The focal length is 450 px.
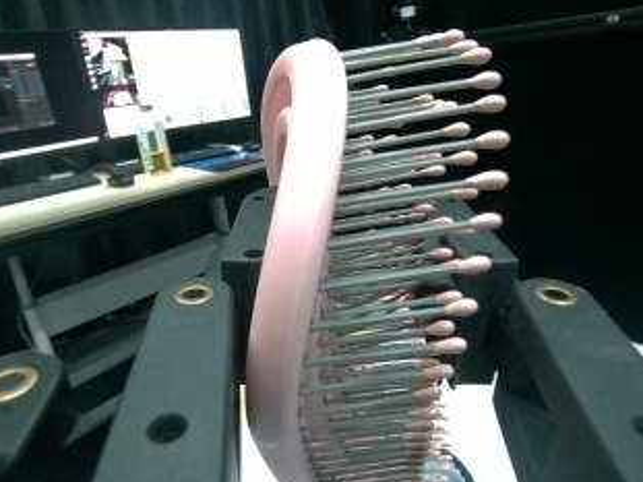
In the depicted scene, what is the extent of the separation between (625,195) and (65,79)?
1566 mm

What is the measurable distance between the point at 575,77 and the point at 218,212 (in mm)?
1334

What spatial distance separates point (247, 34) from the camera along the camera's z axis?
2211 mm

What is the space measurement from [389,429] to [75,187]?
57.05 inches

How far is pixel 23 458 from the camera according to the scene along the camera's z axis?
5.1 centimetres

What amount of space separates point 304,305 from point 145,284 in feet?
5.87

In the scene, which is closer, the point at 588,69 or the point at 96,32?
the point at 588,69

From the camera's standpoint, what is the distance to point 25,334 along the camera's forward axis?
4.896ft

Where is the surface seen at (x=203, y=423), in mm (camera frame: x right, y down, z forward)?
(-14, 21, 52)

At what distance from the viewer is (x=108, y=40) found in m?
1.44

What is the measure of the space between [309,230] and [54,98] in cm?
159.9

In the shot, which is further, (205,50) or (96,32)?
(205,50)

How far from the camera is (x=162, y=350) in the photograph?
0.06 metres

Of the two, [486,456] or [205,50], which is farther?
[205,50]

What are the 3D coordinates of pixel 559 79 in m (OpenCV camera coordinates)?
(0.549, -0.373, 1.034)

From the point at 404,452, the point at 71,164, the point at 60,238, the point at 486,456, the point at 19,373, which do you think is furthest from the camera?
the point at 71,164

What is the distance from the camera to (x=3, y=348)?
5.443 ft

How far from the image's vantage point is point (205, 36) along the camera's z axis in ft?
5.46

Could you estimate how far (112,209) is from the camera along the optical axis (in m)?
1.04

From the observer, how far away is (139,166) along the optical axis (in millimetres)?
1491

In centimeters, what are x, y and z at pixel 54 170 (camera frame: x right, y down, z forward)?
(-85.5, -22.5, 142.8)

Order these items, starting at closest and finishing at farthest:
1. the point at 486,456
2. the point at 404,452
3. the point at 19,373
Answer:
the point at 19,373, the point at 404,452, the point at 486,456

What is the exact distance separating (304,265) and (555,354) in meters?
0.04
